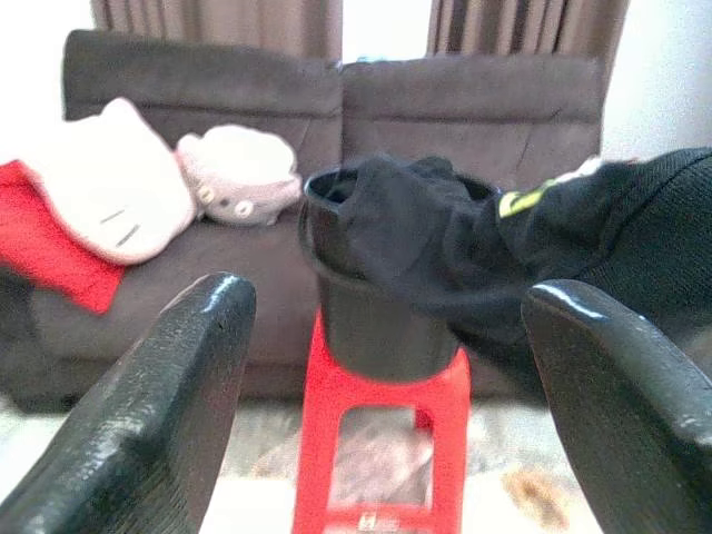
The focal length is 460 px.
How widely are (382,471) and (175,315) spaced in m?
1.028

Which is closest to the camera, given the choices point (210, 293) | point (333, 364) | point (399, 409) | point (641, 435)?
point (641, 435)

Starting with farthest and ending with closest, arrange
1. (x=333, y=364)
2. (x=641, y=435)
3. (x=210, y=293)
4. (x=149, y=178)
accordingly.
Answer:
(x=149, y=178), (x=333, y=364), (x=210, y=293), (x=641, y=435)

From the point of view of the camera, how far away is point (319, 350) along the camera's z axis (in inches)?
29.58

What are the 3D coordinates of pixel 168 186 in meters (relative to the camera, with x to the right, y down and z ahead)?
(-0.432, -0.181, 0.998)

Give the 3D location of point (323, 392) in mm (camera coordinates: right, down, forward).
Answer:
(-64, 201, 731)

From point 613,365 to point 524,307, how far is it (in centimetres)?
3.4

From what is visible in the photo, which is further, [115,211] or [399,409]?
[399,409]

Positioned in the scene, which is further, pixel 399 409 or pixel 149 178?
pixel 399 409

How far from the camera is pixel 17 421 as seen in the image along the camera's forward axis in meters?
1.100

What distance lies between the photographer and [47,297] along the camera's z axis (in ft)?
3.016

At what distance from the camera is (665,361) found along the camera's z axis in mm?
65

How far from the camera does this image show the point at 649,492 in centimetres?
6.4

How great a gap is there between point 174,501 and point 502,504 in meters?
1.059

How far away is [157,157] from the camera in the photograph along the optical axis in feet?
3.318

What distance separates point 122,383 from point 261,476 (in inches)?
41.78

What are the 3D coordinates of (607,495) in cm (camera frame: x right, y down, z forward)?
(4.0, 3.7, 7.3)

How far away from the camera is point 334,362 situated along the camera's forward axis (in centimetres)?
72.7

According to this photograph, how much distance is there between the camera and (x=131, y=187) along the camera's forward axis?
2.974 ft

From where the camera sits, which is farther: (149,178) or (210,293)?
(149,178)

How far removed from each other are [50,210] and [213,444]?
0.994 m

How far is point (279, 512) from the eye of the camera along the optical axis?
92.7 centimetres

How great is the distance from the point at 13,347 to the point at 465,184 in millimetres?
1022
